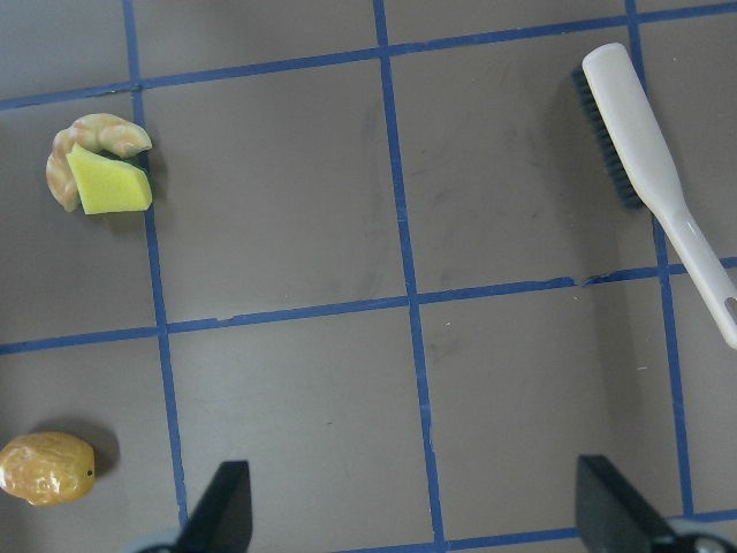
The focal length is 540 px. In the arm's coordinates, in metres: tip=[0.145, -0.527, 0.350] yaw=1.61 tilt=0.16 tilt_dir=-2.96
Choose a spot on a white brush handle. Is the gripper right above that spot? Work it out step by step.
White brush handle: pixel (628, 115)
Spot straight below the gripper: (396, 358)
Error right in the image: about 0.201 m
Error up in the image: about 0.206 m
Image right, in the arm's axes = (cos(yaw), sin(yaw)) = (cos(1.61), sin(1.61)) = (-0.039, 0.999)
Image up, in the arm's axes = (-sin(yaw), cos(yaw)) = (-0.999, -0.039)
Move = error right * image right + error up * image up = 0.201 * (-0.039, 0.999) + 0.206 * (-0.999, -0.039) = (-0.214, 0.193) m
Target = tip + move = (0.145, -0.527) + (-0.214, 0.193) = (-0.069, -0.334) m
Length of the move = sqrt((-0.214)^2 + 0.193^2) = 0.288 m
Lined up (within 0.02 m)? 0.288 >= 0.02, so no
